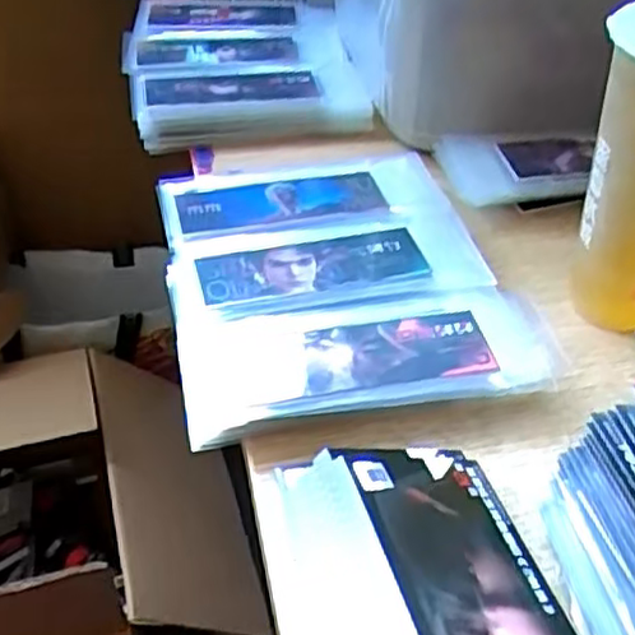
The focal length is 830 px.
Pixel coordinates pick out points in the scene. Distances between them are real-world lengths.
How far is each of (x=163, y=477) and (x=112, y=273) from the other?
0.39 metres

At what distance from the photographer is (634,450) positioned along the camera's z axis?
0.33 metres

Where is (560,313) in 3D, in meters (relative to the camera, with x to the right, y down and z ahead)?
(0.150, -0.003, 0.506)

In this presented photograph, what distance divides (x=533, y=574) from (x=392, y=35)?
1.326ft

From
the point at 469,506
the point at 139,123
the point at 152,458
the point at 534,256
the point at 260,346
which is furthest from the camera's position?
the point at 152,458

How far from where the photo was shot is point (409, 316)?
46.9cm

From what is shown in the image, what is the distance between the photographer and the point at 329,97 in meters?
0.64

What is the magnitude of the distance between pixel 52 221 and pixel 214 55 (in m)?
0.87

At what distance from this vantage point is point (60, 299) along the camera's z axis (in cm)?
131.8

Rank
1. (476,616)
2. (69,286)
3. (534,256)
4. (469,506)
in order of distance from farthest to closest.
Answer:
(69,286), (534,256), (469,506), (476,616)

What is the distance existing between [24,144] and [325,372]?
3.561ft

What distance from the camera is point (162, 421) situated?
106.8cm

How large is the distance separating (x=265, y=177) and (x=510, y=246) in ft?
0.58

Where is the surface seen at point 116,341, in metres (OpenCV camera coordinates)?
(-0.299, 0.035, 1.237)

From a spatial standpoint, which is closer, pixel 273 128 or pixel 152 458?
pixel 273 128

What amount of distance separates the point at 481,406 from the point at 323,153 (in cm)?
25.4

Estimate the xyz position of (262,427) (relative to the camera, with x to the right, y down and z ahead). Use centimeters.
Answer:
(-2.9, 5.7, 42.8)

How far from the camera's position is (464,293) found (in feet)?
1.58

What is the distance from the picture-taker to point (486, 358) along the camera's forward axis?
1.431ft

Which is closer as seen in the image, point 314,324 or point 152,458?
point 314,324

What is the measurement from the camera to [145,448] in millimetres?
1047

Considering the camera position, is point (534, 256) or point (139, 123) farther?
point (139, 123)

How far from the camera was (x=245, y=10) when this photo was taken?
0.74 meters
